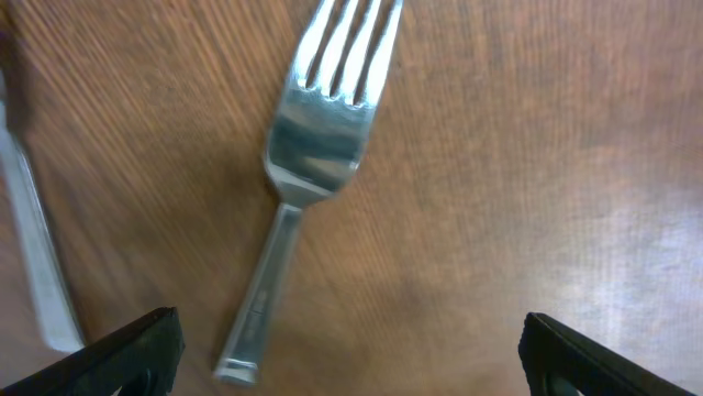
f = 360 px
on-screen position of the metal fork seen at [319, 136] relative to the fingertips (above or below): above
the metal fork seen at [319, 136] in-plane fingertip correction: 0.9 centimetres to the left, 4.2 centimetres up
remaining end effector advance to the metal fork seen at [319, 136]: 3.7 centimetres
